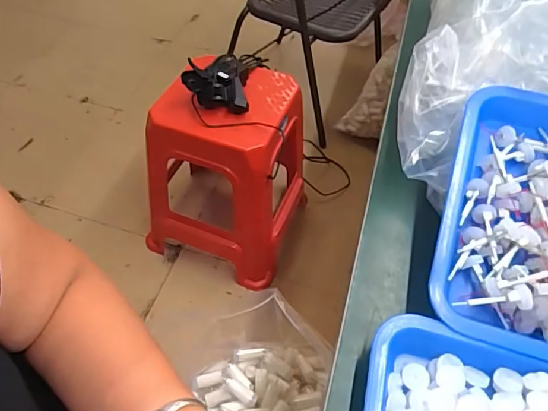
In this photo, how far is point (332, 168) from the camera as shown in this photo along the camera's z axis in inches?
61.57

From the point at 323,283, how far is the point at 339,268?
0.07 meters

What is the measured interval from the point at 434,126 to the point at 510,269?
0.17 meters

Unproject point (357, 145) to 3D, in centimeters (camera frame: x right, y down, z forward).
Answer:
(30.6, -22.2, 167.0)

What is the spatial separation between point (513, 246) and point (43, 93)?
1.89 meters

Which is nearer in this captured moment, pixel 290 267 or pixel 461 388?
pixel 461 388

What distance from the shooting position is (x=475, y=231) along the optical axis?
0.43 meters

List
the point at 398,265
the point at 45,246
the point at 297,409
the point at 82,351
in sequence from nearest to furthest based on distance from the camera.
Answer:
the point at 82,351 < the point at 45,246 < the point at 398,265 < the point at 297,409

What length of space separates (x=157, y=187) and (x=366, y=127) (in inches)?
32.38

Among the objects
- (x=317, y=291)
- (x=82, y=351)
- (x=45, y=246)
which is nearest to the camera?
(x=82, y=351)

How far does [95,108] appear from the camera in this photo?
175.5 cm

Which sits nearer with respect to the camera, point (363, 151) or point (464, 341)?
point (464, 341)

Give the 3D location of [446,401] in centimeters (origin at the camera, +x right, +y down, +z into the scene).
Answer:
(13.3, 15.2, 35.8)

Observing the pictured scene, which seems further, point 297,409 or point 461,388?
point 297,409

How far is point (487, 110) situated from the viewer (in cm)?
48.4

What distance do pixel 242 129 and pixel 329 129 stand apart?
773 mm

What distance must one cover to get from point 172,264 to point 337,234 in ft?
1.67

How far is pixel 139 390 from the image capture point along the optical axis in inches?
11.13

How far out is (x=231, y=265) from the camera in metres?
1.28

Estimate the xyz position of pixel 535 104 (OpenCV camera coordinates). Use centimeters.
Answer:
(26.7, -10.3, 47.9)

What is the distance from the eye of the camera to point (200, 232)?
46.12 inches

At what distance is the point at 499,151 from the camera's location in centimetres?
46.3

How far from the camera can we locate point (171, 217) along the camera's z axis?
1.17 meters
